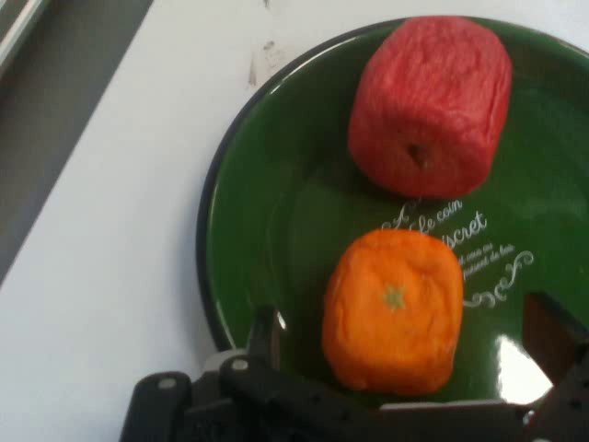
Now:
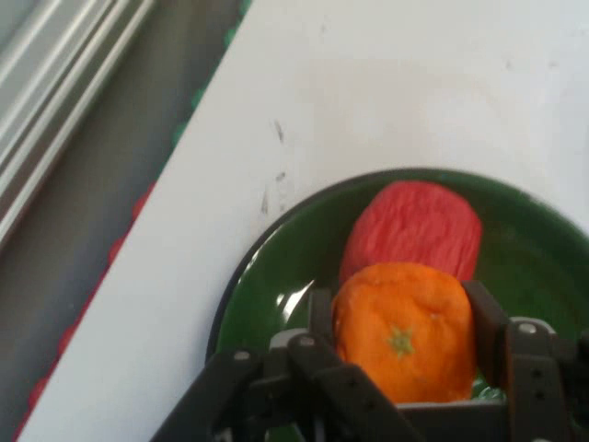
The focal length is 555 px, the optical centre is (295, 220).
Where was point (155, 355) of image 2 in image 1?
[135, 244]
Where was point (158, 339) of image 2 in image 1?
[138, 226]
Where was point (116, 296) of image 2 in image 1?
[84, 181]
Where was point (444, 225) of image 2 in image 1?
[474, 55]
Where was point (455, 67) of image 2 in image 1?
out of view
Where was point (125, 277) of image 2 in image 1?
[94, 161]
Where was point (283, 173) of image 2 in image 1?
[272, 42]
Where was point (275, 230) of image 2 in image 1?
[270, 89]
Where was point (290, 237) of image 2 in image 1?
[287, 98]
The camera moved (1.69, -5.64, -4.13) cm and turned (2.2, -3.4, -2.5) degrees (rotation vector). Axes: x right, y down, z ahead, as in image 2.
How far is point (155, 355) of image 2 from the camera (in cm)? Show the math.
Match in image 1: (135, 244)
Lens distortion: small
With the camera's turn undone = (135, 244) rotated by (-2.2, 3.4, 2.5) degrees = (168, 259)
Parallax in y = 259 - 355 = -96 px
Pixels from centre = 259 - 220 = 39 px
Depth = (focal length * move down - pixels from centre * move ahead) / parallax = (555 * (-5.64) - 39 * (-4.13)) / (-96) = (-3130.2 - (-161.07)) / (-96) = -2969.13 / (-96) = 30.9 cm
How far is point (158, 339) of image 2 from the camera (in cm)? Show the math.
Match in image 1: (138, 226)
Lens distortion: small
With the camera's turn undone = (138, 226) rotated by (-2.2, 3.4, 2.5) degrees = (172, 241)
Parallax in y = 241 - 339 = -98 px
Pixels from centre = 241 - 220 = 21 px
Depth = (focal length * move down - pixels from centre * move ahead) / parallax = (555 * (-5.64) - 21 * (-4.13)) / (-98) = (-3130.2 - (-86.73)) / (-98) = -3043.47 / (-98) = 31.1 cm
